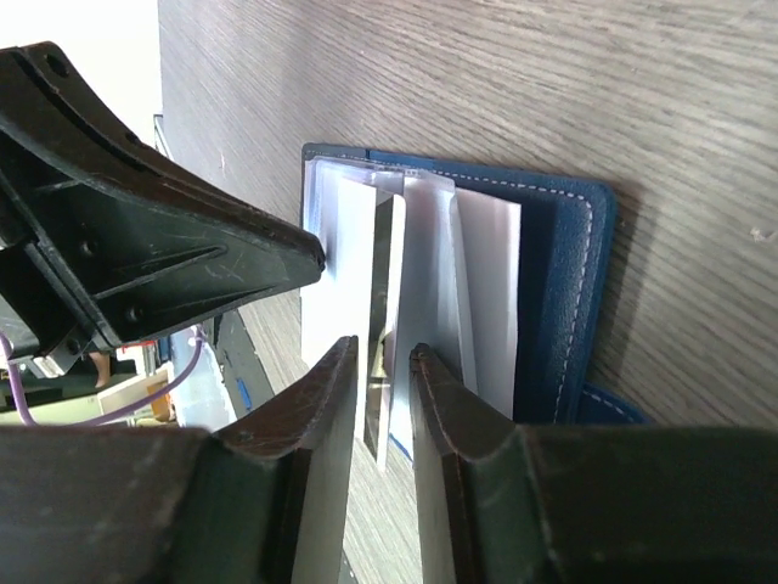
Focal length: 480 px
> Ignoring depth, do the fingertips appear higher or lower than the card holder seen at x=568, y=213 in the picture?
The fingertips are lower in the picture.
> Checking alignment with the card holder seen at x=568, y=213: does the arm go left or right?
Easy: right.
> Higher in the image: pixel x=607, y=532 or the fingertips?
In the image, the fingertips appear higher than pixel x=607, y=532.
